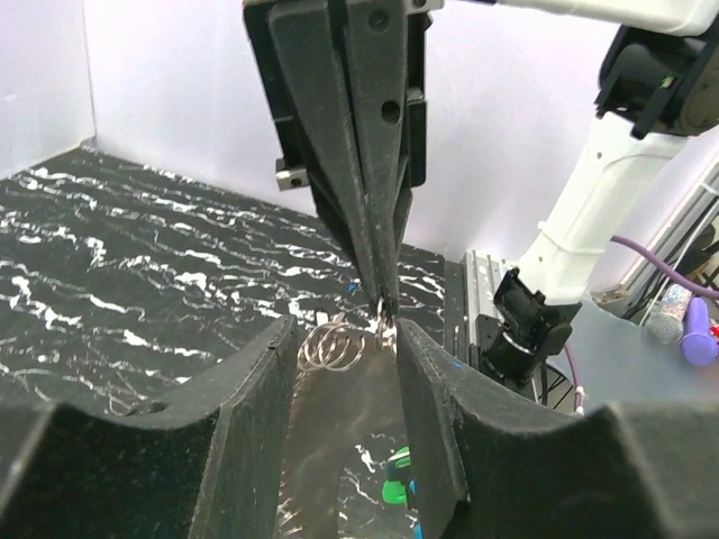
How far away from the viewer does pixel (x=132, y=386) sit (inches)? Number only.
17.2

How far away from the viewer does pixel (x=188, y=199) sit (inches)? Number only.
29.3

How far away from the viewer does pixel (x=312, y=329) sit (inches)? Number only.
22.0

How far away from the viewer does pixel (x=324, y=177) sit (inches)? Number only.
8.1

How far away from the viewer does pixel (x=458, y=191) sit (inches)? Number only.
30.1

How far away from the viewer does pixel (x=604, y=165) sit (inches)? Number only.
15.6

